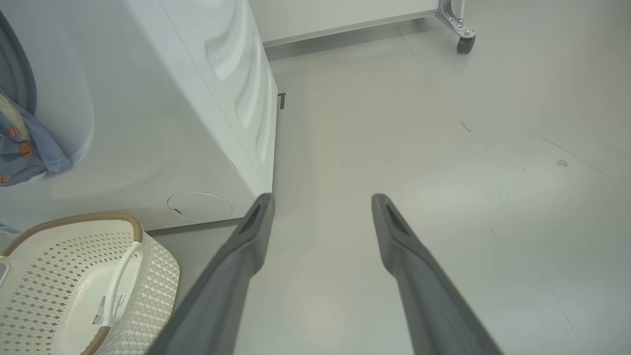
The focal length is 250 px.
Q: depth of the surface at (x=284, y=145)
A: About 27.3 inches from the camera.
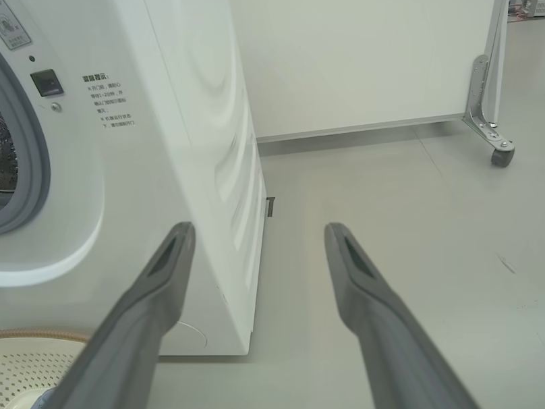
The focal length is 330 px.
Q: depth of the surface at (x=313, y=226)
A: About 32.6 inches from the camera.
